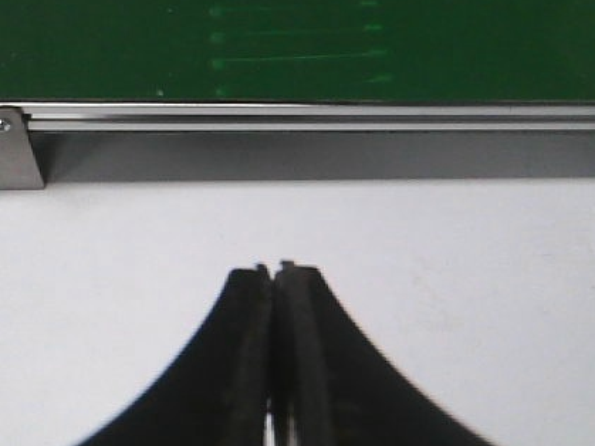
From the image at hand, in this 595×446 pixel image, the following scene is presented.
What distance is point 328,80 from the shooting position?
0.30 meters

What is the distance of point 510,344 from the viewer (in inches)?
13.42

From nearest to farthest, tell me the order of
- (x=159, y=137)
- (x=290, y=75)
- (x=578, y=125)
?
(x=290, y=75)
(x=578, y=125)
(x=159, y=137)

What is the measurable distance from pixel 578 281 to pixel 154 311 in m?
0.21

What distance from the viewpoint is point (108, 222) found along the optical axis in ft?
1.10

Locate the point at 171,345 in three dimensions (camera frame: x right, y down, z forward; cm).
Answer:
(-5.6, 5.4, 31.6)

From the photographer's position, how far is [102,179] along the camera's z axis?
1.129ft

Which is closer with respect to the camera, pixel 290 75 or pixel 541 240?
pixel 290 75

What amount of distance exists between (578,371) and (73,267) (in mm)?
240

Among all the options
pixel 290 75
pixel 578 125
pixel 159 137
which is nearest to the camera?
pixel 290 75

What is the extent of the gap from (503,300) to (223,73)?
17.5 cm

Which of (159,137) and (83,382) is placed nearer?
(83,382)

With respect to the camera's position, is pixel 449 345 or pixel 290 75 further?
pixel 449 345

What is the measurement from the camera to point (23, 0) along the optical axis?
0.30 m

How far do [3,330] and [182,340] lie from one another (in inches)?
3.05

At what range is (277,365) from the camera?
0.348 feet

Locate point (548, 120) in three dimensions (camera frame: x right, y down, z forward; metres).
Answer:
(0.116, -0.048, 0.324)

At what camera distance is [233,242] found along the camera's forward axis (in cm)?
34.1

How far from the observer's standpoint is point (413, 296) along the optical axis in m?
0.34

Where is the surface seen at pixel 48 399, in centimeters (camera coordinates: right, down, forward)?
(-10.4, 7.3, 29.8)

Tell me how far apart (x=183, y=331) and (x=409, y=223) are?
12.6 cm

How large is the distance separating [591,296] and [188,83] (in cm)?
22.4

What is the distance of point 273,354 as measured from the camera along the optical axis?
4.21 inches
